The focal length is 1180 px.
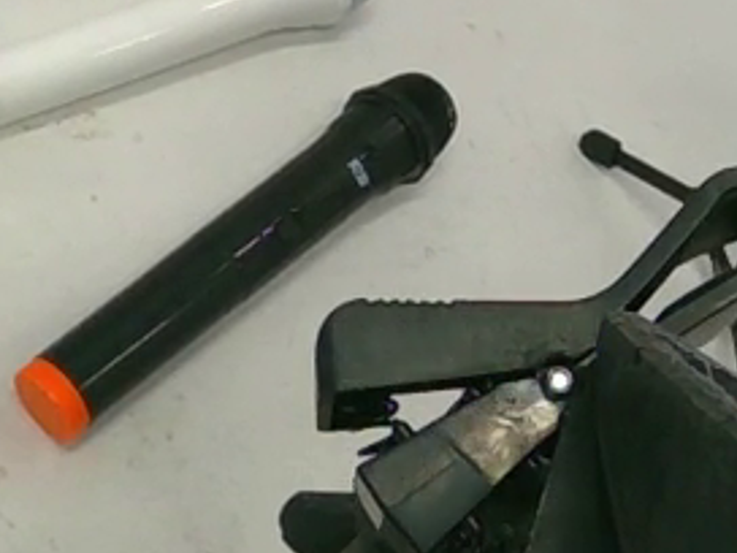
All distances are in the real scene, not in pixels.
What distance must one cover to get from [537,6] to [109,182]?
0.956 feet

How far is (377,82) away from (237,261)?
158 mm

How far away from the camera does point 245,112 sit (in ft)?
1.819

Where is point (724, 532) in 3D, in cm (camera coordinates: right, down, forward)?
(3.0, 2.2, 10.4)

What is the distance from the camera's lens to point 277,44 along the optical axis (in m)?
0.581

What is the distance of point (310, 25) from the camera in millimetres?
576

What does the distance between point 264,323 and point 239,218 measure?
0.163 ft

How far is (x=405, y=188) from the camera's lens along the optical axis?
0.573 metres

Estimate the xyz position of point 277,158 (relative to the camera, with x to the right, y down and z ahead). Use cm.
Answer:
(-4.3, -5.6, 55.0)

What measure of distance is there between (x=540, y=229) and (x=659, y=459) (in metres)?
0.479

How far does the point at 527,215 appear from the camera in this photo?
59.8cm

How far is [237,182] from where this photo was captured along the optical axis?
1.754 ft

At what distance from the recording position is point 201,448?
1.545 ft

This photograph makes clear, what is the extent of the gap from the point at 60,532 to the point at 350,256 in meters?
0.184

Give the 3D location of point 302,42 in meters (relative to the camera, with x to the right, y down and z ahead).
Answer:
(-0.034, -0.119, 0.588)

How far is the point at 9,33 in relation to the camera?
52.0 cm

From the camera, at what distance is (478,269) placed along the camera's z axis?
0.569 meters

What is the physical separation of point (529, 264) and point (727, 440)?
0.483 metres
